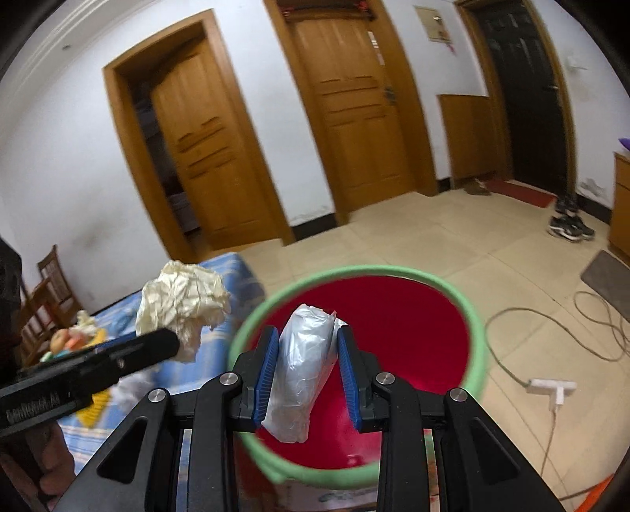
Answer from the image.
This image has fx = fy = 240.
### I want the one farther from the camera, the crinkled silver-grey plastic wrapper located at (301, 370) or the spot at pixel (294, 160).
the spot at pixel (294, 160)

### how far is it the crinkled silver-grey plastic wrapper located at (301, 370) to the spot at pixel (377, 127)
about 2.18 metres

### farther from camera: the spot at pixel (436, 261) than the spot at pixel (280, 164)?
no

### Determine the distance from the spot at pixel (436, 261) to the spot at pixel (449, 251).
about 0.13 metres

